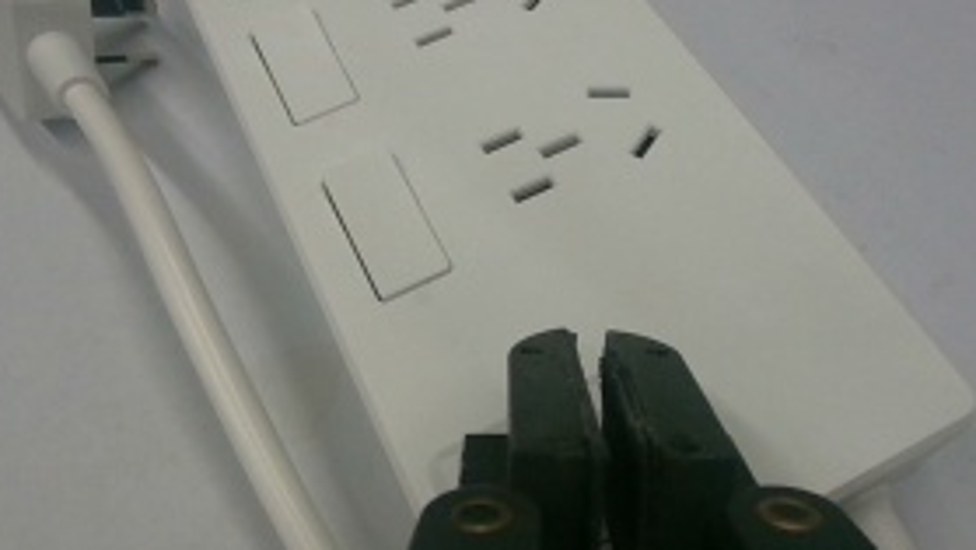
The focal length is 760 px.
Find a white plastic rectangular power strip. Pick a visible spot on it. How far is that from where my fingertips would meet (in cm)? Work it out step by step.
Where the fingertips would meet: at (580, 394), depth ≈ 11.2 cm
White plastic rectangular power strip: at (529, 183), depth ≈ 13.6 cm
Ahead = object depth − fingertip depth = 13.6 − 11.2 = 2.4 cm
Right of the fingertips ≈ -0.7 cm
Down from the fingertips ≈ -3.6 cm
Total distance = √(ahead² + right² + down²) = √(2.4² + (-0.7)² + (-3.6)²) = 4.4 cm
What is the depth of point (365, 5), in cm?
15.9
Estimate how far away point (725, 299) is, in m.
0.123
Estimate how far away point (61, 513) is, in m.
0.140
